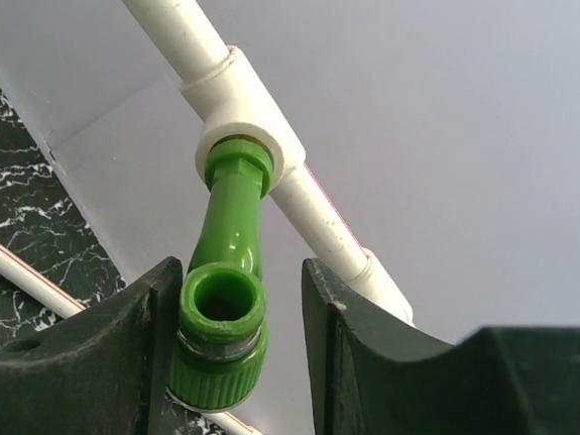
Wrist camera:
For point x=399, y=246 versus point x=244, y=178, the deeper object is point x=399, y=246.
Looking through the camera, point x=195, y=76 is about 7 in away.
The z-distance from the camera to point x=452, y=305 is 26 in.
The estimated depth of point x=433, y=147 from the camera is 24 in.
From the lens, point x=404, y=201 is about 25 in away.
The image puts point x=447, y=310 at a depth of 26 in.
